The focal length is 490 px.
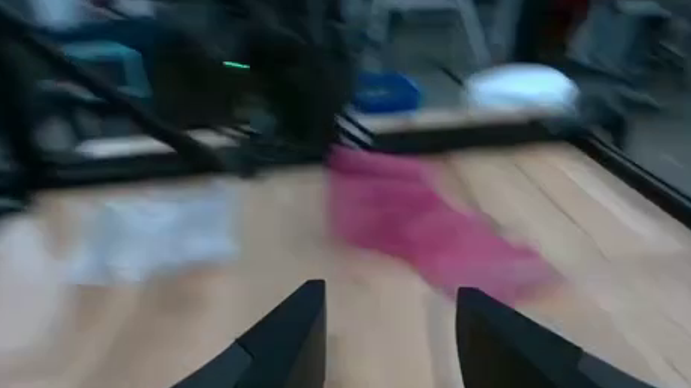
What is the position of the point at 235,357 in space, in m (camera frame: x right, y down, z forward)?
(-0.016, 0.023, 0.068)

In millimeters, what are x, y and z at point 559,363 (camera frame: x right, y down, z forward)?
(31, 24, 69)

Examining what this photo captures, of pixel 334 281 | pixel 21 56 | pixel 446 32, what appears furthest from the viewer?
pixel 446 32

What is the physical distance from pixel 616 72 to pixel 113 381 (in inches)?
138.96

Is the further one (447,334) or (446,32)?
(446,32)

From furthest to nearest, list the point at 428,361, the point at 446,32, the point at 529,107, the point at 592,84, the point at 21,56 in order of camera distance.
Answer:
1. the point at 446,32
2. the point at 592,84
3. the point at 529,107
4. the point at 21,56
5. the point at 428,361

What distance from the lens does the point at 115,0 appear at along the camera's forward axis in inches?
89.20

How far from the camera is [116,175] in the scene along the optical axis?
641 millimetres

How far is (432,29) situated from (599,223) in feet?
14.594

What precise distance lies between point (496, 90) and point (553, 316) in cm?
155.0

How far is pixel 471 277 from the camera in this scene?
411 mm

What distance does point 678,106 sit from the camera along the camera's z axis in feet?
10.626

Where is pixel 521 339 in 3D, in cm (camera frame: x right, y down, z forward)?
(2.8, 2.3, 7.7)

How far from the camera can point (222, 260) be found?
1.517 ft

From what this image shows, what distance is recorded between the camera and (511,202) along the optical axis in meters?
0.528

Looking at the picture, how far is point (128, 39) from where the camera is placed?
86.94 inches

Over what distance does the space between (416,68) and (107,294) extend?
428.0 centimetres

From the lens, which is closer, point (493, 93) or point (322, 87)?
point (322, 87)

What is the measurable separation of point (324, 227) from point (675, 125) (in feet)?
10.460

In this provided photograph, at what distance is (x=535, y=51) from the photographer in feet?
13.005

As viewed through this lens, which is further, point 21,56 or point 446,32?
point 446,32

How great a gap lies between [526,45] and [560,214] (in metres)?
3.857

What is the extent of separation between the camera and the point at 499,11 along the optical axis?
180.03 inches
